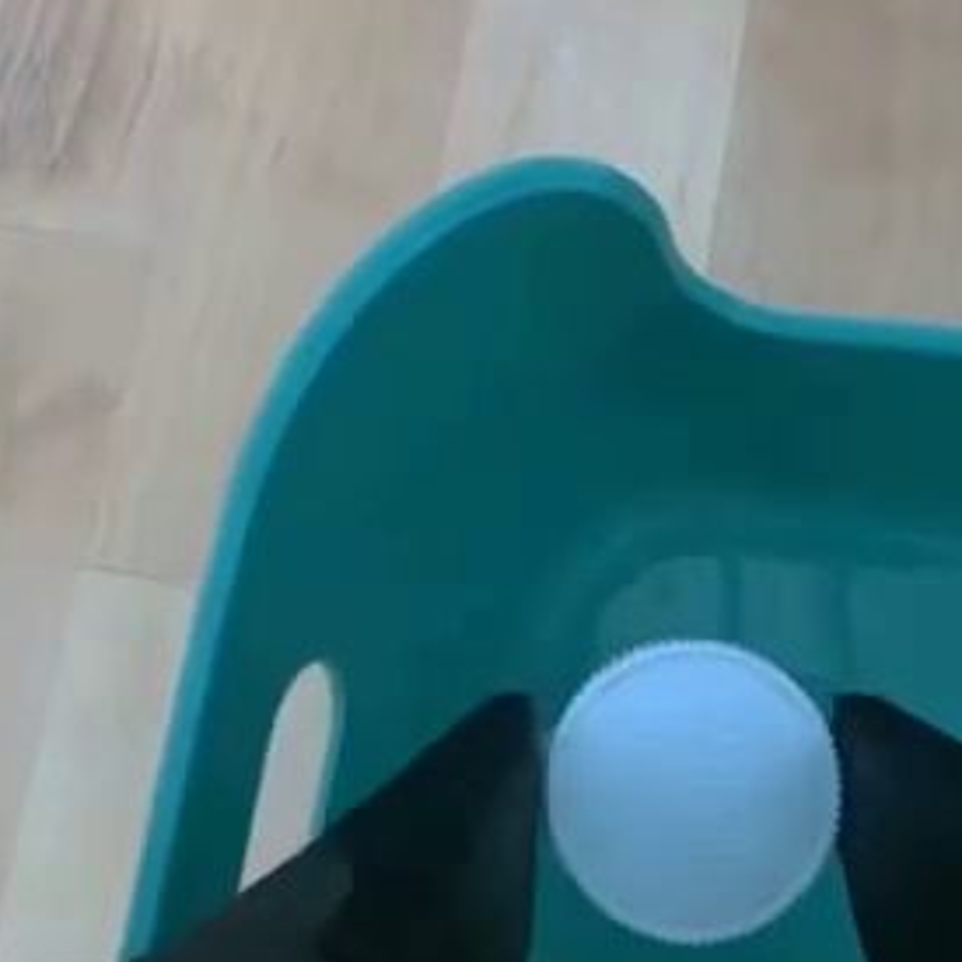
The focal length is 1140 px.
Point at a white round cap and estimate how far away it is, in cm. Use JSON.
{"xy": [690, 753], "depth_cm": 9.8}
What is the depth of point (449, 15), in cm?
19.2
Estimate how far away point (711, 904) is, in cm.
9.7
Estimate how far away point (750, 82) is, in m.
0.183
